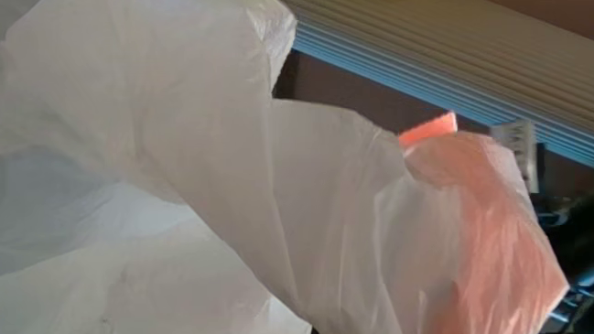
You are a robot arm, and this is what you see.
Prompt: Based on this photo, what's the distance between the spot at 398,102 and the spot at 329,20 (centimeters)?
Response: roughly 43.9 centimeters

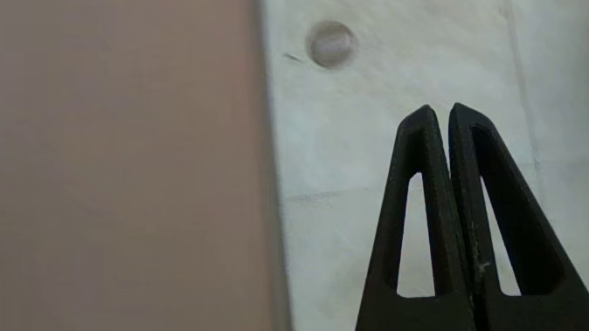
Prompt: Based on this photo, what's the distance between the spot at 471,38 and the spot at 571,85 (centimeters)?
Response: roughly 13.1 centimeters

